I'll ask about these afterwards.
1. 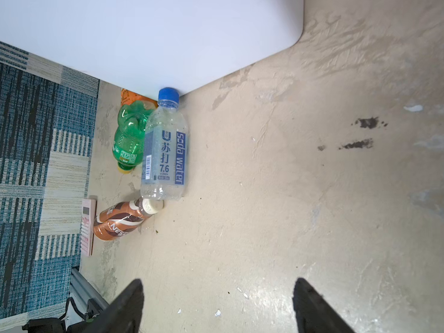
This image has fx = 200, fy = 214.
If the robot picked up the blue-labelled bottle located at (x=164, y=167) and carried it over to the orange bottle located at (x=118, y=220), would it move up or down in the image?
down
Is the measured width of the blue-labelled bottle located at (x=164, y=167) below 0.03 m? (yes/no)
no
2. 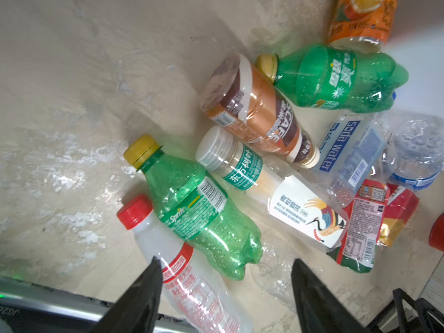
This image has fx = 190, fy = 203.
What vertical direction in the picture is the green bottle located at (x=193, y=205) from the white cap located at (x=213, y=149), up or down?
down
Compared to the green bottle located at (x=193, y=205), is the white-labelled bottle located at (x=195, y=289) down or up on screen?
down
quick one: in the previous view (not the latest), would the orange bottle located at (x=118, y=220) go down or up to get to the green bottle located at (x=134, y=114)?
up
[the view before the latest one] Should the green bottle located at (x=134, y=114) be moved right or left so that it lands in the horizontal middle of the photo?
right
